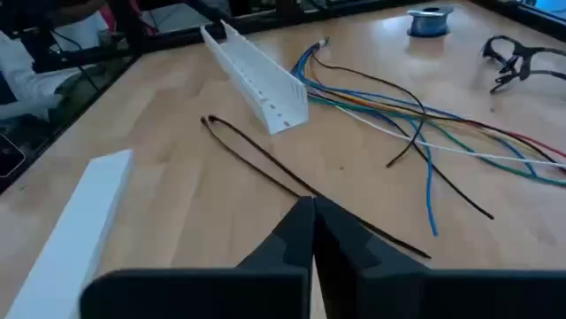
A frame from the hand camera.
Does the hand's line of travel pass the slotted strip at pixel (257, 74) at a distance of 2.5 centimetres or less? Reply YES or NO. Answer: NO.
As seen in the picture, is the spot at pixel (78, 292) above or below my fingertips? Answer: Below.
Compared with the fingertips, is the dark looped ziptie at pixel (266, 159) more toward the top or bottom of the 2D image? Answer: Top.
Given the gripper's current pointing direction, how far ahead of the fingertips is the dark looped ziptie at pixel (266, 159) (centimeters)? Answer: Roughly 18.6 centimetres.
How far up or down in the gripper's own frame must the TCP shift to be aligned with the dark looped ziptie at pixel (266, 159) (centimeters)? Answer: 5.0 centimetres down.
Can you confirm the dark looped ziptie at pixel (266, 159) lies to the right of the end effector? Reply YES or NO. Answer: NO.
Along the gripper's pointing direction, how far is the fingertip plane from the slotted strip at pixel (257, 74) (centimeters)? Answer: Roughly 38.5 centimetres.
